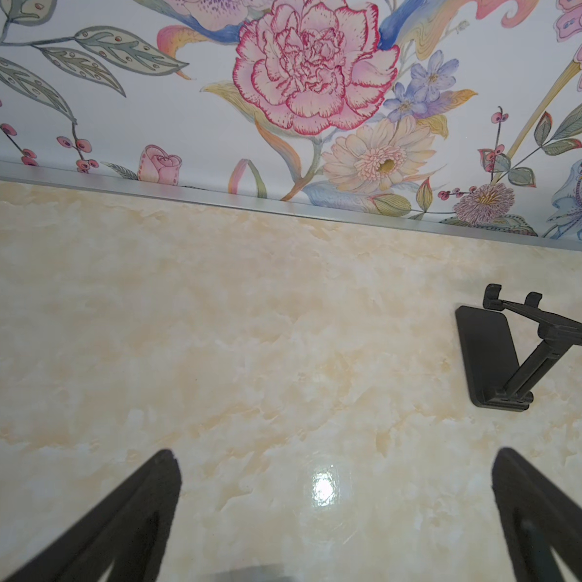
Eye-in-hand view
the open stand near <485, 352> less than 6 in from the end effector fingertips
Answer: no
